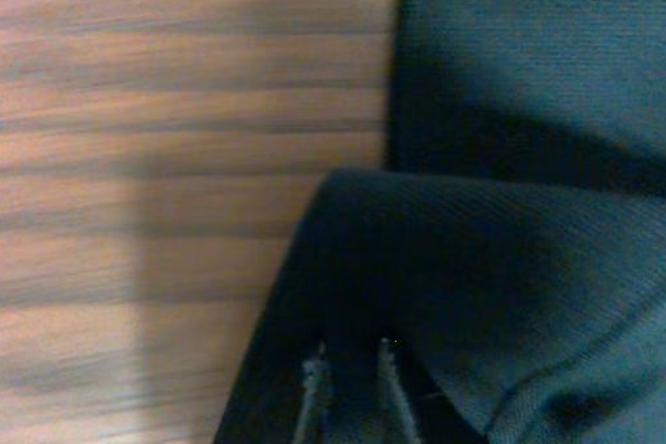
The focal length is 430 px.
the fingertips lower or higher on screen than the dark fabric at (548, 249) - lower
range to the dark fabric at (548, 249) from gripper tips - 6 cm
